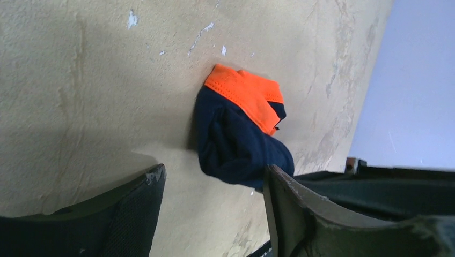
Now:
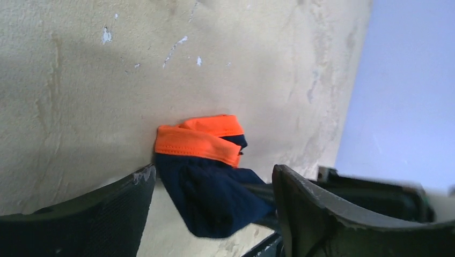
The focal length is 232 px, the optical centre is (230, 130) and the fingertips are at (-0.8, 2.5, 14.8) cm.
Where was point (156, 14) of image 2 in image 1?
out of view
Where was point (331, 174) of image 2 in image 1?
[361, 166]
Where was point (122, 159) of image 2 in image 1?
[143, 152]
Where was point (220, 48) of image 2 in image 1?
[245, 37]
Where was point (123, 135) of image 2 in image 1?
[145, 127]
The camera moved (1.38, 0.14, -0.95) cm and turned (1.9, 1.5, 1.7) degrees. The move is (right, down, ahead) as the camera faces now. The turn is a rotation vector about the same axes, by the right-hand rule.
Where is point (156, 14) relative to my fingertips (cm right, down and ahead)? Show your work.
Match in image 1: out of view, so can't triangulate
Estimated depth ~ 14.4 cm
Right of the camera = (x - centre x) * depth / focal length = (156 - 230) * 14.4 / 232 = -4.6 cm
Down from the camera = (y - centre y) * depth / focal length = (14 - 130) * 14.4 / 232 = -7.2 cm
From the fingertips = (right, down, depth) - fingertips = (-4.6, -7.2, 14.4) - (-0.8, 2.5, 14.8) = (-3.8, -9.7, -0.4) cm
Is that point where the fingertips would close? no
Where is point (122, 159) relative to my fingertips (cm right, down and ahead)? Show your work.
Match in image 1: (143, 152)
Lens distortion: small, but the point shifts too little to triangulate reliably
Estimated depth ~ 14.7 cm
Right of the camera ~ -7.0 cm
Down from the camera ~ 1.9 cm
From the fingertips = (right, down, depth) - fingertips = (-7.0, 1.9, 14.7) - (-0.8, 2.5, 14.8) = (-6.2, -0.6, -0.1) cm
Is that point where the fingertips would close? no
